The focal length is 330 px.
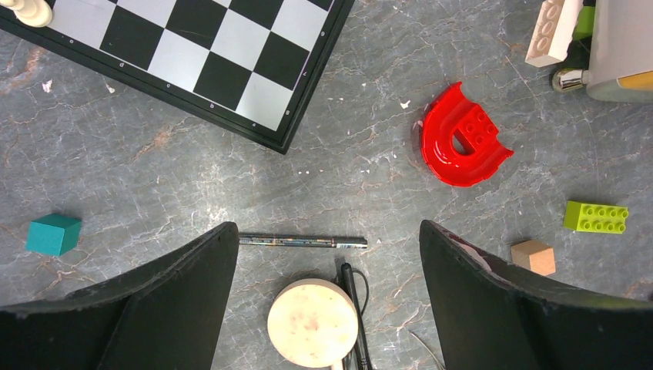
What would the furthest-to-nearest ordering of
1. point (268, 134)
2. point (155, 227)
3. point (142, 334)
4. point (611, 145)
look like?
point (611, 145) → point (155, 227) → point (268, 134) → point (142, 334)

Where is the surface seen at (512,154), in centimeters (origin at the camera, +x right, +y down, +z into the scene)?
(19.7, -3.5, 36.2)

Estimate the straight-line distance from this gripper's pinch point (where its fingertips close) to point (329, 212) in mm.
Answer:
185

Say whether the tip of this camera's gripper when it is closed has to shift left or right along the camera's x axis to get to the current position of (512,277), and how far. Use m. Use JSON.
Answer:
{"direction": "right", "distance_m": 0.047}

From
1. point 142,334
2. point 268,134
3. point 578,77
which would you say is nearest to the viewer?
point 142,334

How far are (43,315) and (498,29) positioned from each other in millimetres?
403

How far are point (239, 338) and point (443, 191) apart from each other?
25.9 centimetres

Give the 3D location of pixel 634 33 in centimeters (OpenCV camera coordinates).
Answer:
(23.0, -11.6, 25.2)

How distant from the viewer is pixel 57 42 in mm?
241

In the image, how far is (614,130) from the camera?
382 mm

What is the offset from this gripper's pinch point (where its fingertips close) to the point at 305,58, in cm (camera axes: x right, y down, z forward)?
(-2.0, -12.3, 12.3)

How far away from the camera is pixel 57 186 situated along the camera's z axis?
28.6cm

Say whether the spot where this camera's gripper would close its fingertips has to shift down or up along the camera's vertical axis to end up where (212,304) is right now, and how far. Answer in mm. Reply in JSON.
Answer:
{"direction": "down", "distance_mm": 23}

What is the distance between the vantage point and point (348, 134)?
1.070 feet

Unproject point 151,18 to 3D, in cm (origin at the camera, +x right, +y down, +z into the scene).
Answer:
(-13.6, -12.6, 24.8)

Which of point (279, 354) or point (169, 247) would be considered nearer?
point (169, 247)

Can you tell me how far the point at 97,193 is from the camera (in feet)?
0.960

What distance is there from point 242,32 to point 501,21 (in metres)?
0.261

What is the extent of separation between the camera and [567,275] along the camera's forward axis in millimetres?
398

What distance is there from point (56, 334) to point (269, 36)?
258 millimetres

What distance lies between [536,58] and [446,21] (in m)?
0.102

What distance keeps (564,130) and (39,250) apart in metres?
0.521

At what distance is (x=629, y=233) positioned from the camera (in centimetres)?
40.7

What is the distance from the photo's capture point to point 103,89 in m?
0.282

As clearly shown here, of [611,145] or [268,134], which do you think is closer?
[268,134]

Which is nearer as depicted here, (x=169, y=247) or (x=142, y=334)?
(x=142, y=334)

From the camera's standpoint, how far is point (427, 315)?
1.216ft
